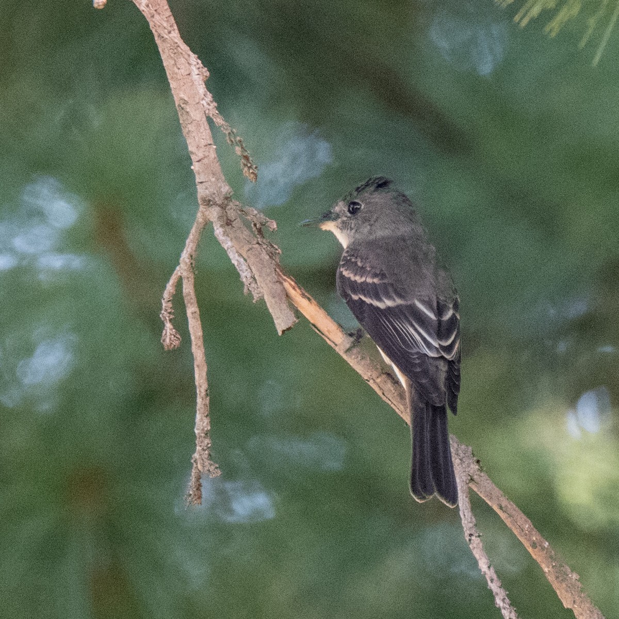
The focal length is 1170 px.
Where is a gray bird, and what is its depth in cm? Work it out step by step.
Position in the image: (403, 318)
Opposite edges: (365, 181), (455, 503)
Apparent size = sqrt((455 - 365)^2 + (503 - 181)^2) = 334 px
True size ≈ 13.3 cm
Distance from the camera = focal length * true size / apparent size = 1170 * 13.3 / 334 = 46.6 cm
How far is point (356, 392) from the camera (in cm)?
44.1
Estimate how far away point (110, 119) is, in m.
0.418
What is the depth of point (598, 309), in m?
0.436
